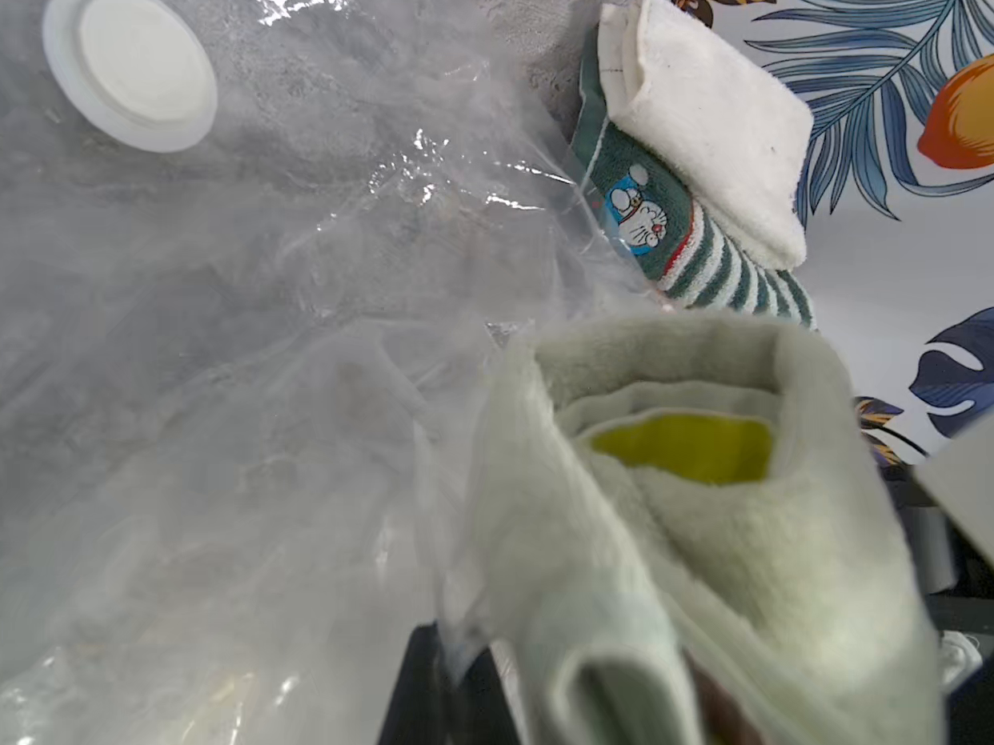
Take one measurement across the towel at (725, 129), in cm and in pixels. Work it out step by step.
True size ≈ 17.8 cm
Edge pixels: (603, 9), (792, 194)
Apparent size = √((792 - 603)² + (194 - 9)²) = 264 px
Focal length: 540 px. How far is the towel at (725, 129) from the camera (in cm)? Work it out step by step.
Distance from the camera = focal length × true size / apparent size = 540 × 17.8 / 264 = 36.4 cm
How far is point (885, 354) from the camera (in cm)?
55.6
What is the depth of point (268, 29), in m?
0.227
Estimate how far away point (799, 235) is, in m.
0.355
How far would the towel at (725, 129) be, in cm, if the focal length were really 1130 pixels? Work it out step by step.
Distance from the camera = focal length × true size / apparent size = 1130 × 17.8 / 264 = 76.2 cm
